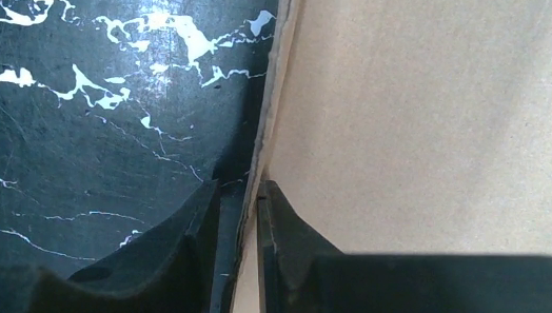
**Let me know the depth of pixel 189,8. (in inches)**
5.2 inches

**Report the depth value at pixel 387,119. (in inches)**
5.6 inches

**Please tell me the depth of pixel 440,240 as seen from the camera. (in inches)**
6.3 inches

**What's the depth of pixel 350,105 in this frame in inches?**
5.6 inches

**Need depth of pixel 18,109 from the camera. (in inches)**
5.7 inches

